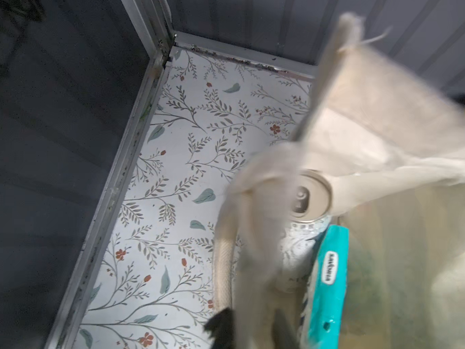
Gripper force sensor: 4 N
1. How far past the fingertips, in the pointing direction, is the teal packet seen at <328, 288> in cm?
6.5 cm
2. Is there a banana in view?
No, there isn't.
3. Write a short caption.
Can and teal item in a pale bag
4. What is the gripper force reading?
4 N
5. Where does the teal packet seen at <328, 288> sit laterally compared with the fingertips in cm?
right by 6.0 cm
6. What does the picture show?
A pale open bag or container holds a drink can and a teal item, beside a white surface patterned with leaves and small reddish flowers and dark ribbed panels.
